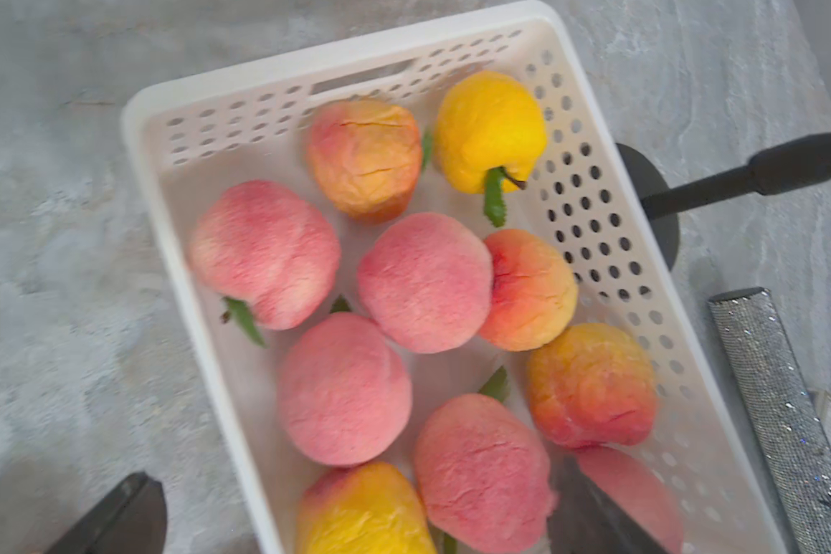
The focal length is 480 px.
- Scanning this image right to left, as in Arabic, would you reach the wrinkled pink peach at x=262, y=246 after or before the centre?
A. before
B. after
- B
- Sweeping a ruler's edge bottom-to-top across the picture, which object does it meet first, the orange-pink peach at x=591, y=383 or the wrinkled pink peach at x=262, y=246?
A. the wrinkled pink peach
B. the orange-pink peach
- B
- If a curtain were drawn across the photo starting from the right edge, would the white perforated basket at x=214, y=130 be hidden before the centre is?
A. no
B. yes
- A
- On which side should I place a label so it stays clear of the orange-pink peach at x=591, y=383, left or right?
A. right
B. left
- B
